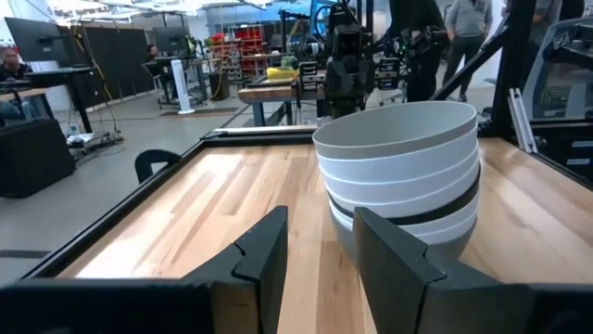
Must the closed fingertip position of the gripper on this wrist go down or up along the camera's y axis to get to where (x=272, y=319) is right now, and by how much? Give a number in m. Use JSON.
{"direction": "down", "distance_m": 0.019}

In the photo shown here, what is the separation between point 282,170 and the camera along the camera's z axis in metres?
0.610

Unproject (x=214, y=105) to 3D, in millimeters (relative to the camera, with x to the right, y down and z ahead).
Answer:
(-1439, -1090, 5129)

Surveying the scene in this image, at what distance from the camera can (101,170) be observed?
3.113 m

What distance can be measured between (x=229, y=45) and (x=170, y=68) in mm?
1050

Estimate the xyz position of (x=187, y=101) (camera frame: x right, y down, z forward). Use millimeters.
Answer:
(-1790, -1088, 4827)

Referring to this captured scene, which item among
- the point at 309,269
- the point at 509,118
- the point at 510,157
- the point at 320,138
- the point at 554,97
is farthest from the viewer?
the point at 554,97

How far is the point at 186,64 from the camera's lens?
478.4 centimetres

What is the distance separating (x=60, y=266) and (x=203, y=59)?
494.3 cm

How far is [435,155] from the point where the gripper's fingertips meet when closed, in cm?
16.0

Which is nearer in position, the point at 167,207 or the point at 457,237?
the point at 457,237

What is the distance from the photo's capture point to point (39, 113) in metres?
3.232

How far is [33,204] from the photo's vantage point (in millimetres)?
2468

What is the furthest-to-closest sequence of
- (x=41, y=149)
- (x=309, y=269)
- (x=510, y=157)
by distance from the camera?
1. (x=41, y=149)
2. (x=510, y=157)
3. (x=309, y=269)

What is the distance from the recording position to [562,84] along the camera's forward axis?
1862 millimetres

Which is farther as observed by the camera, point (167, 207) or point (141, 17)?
point (141, 17)

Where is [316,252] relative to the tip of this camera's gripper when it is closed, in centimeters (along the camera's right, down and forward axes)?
(1.2, 8.3, 25.7)

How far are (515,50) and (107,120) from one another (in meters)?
5.268

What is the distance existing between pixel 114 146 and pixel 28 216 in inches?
69.33

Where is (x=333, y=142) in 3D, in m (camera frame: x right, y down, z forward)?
(0.038, -0.030, 0.334)

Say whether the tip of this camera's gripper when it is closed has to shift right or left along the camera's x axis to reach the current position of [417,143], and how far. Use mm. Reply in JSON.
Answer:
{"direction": "right", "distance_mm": 80}

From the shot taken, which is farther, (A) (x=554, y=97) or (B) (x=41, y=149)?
(B) (x=41, y=149)

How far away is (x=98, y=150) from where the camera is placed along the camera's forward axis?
3.762 meters

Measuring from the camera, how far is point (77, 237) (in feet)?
1.335

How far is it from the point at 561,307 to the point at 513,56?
0.776 m

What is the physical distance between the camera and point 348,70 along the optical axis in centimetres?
55.2

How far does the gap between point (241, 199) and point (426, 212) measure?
0.332 m
